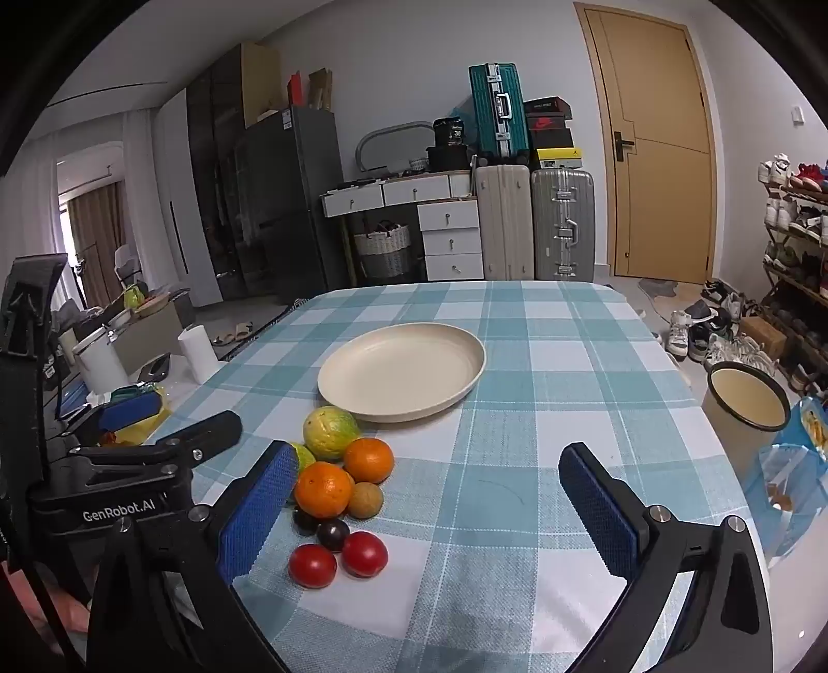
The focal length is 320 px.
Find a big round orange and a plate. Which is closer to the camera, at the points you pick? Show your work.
Big round orange: at (369, 458), depth ≈ 23.8 cm
Plate: at (412, 370), depth ≈ 38.8 cm
Comparison: 23.8 < 38.8
Closer to the camera: big round orange
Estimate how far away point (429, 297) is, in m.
0.617
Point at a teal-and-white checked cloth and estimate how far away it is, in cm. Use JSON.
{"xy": [496, 578], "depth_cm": 16.5}
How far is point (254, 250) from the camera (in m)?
2.203
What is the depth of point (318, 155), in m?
1.762
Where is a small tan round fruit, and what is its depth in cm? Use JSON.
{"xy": [366, 498], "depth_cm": 21.2}
